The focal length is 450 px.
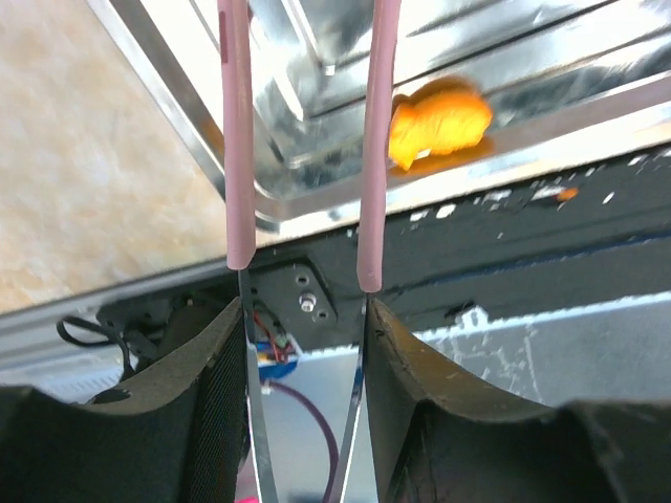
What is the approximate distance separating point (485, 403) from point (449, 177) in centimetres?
21.8

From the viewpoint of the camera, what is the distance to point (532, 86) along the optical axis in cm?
23.9

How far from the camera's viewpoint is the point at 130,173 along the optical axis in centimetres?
28.5

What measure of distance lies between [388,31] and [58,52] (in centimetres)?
20.2

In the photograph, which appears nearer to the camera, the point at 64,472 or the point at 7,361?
the point at 64,472

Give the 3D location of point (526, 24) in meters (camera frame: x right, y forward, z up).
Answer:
(0.091, 0.219, 0.108)

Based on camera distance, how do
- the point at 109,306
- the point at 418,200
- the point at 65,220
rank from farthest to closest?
the point at 109,306, the point at 65,220, the point at 418,200

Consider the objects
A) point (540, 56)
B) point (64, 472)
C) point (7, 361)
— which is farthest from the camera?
point (7, 361)

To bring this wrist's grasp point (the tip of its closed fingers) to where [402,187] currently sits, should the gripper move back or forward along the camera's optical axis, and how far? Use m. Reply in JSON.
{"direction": "forward", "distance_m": 0.129}

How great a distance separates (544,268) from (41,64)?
0.335 metres

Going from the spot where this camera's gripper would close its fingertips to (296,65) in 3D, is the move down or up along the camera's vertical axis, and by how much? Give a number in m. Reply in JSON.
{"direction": "up", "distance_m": 0.116}

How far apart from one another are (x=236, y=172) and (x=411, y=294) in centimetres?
24.3

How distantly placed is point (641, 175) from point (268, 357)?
0.303 metres

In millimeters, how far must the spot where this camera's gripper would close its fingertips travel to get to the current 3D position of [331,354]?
259

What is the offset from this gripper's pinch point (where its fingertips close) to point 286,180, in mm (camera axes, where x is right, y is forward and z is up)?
(-21, 134, 64)

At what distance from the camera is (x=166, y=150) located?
0.894ft

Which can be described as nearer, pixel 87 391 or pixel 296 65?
pixel 296 65

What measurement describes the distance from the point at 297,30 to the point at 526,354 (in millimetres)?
306

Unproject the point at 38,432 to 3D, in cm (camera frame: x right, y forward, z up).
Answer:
(-2.1, 3.1, -1.3)

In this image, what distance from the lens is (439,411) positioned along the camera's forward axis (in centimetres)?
6.2

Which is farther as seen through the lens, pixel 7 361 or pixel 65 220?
pixel 7 361

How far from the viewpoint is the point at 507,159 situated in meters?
0.262

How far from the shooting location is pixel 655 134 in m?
0.255

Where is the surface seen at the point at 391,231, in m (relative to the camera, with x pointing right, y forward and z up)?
(0.037, 0.306, 0.014)

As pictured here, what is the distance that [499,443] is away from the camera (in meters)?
0.048

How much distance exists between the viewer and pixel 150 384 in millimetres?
78

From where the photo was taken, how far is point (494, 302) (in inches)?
13.43
